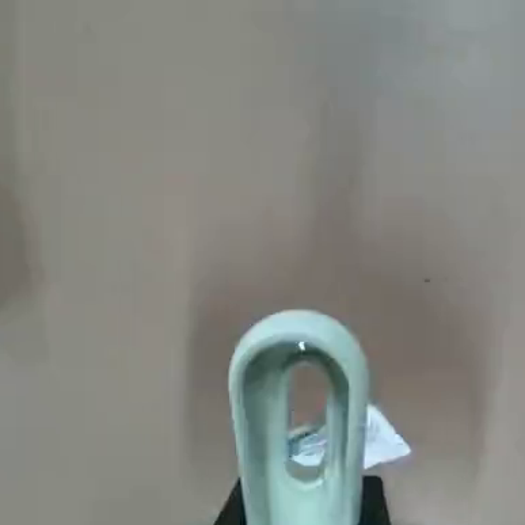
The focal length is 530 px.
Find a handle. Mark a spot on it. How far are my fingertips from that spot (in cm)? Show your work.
Where the fingertips would meet: at (312, 503), depth ≈ 15.6 cm
Handle: at (303, 509), depth ≈ 15.0 cm
Forward = object depth - fingertip depth = 15.0 - 15.6 = -0.6 cm
Right of the fingertips ≈ -0.2 cm
Down from the fingertips ≈ 0.0 cm
Distance = sqrt(forward^2 + right^2 + down^2) = sqrt((-0.6)^2 + (-0.2)^2 + 0.0^2) = 0.6 cm
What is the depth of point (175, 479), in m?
0.469
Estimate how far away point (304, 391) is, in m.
0.440
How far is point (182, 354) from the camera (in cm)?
44.5
